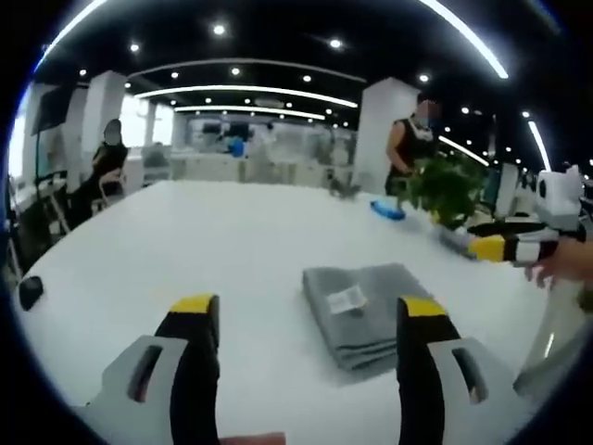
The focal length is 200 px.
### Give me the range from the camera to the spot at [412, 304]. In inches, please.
4in

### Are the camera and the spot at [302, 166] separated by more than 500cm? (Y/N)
N

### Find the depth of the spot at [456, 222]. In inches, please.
21in

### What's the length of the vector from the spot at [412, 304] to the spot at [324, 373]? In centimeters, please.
15cm

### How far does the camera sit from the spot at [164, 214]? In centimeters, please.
52cm

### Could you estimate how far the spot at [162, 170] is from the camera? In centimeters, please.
192cm

